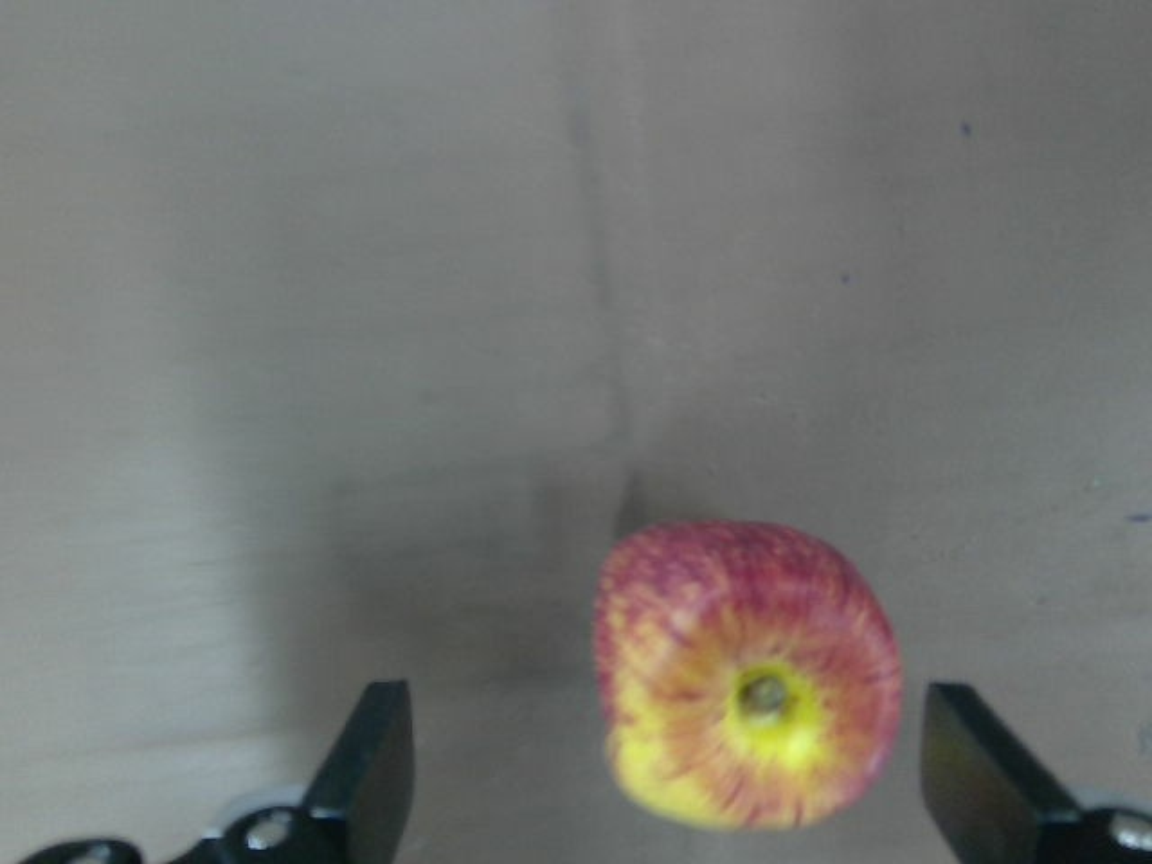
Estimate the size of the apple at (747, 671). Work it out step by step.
Actual span ≈ 6.1 cm
Edges: (747, 522), (747, 827)
Span in the image = 827 - 522 = 305 px
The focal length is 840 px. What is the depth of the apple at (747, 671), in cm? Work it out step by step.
Depth = focal length × actual span / span in the image = 840 × 6.1 / 305 = 16.8 cm
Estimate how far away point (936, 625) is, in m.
0.235
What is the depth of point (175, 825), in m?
0.239
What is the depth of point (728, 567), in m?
0.171
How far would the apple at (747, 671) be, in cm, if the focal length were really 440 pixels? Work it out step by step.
Depth = focal length × actual span / span in the image = 440 × 6.1 / 305 = 8.8 cm
